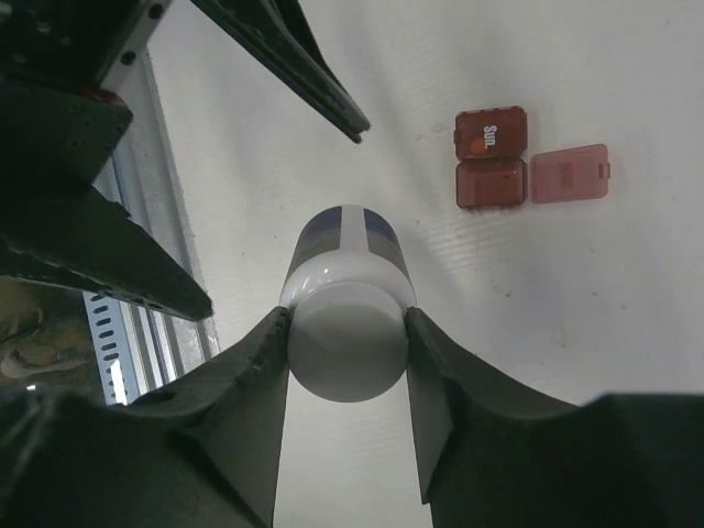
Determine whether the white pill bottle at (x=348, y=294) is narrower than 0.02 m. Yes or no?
No
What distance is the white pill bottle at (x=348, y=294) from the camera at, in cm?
13.0 cm
